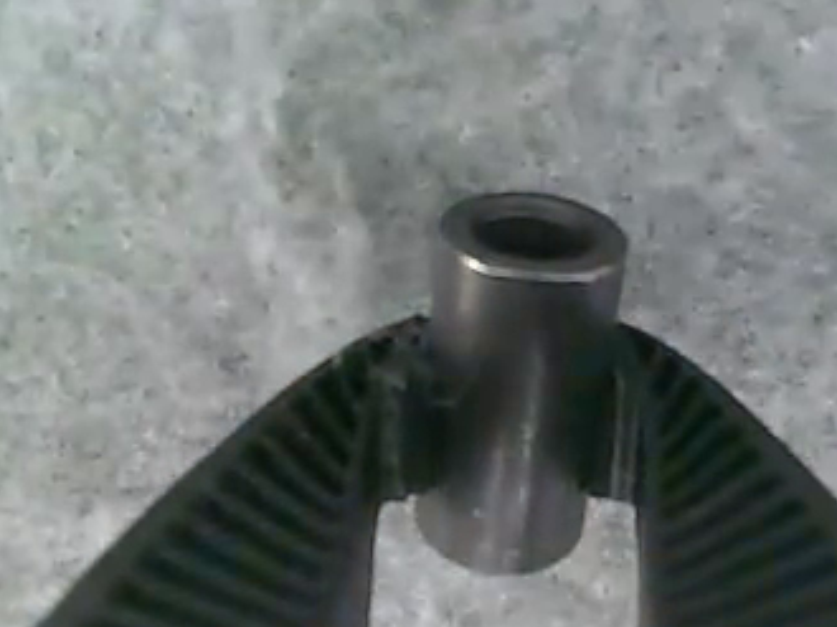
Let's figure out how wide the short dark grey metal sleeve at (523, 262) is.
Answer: 1.6 cm.
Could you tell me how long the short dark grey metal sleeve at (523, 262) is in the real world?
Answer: 4.0 cm.
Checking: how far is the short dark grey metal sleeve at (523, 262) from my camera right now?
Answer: 10.8 cm.
